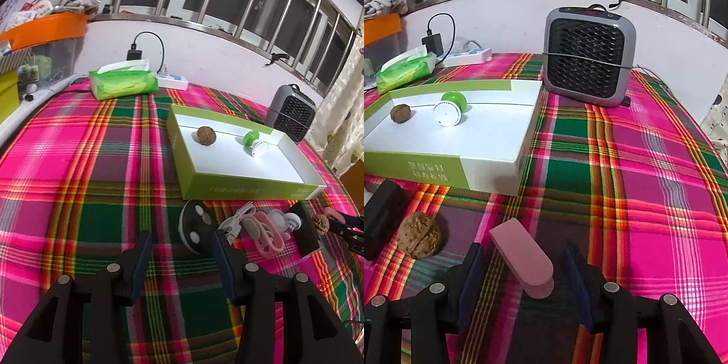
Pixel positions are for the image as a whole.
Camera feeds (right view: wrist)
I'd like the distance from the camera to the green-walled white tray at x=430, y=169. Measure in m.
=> 0.145 m
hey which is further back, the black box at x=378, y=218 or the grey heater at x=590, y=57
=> The grey heater
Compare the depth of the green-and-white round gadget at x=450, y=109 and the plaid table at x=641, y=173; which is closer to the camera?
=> The plaid table
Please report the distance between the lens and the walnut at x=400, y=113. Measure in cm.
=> 22.2 cm
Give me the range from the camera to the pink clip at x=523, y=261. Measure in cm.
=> 10.2 cm
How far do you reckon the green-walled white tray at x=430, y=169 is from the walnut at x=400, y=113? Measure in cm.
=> 14.9 cm
